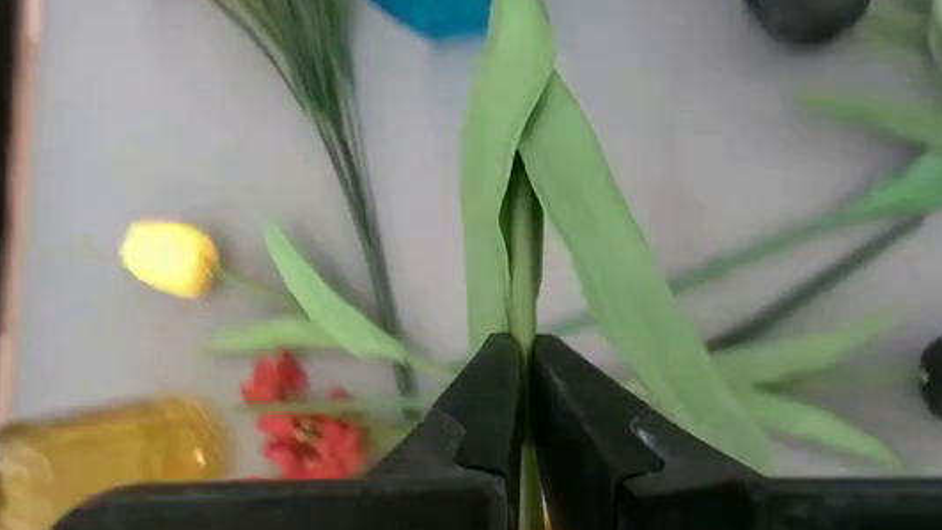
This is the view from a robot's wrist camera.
<question>Next: overall length of the yellow tulip at x=169, y=252.</question>
<answer>5.0 centimetres</answer>
<question>Quick check: width of the yellow tulip at x=169, y=252?</question>
<answer>3.5 centimetres</answer>
<question>Which is further off, the yellow tulip at x=169, y=252 or the stem at x=524, y=241?</question>
<answer>the yellow tulip</answer>
